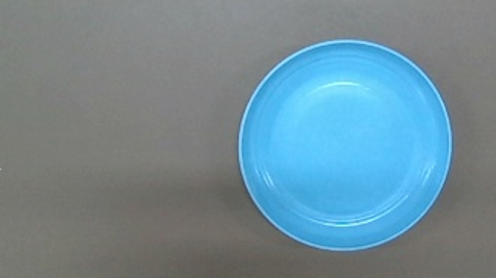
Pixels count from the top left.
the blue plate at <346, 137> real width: 0.20 m
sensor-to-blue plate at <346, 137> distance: 0.56 m
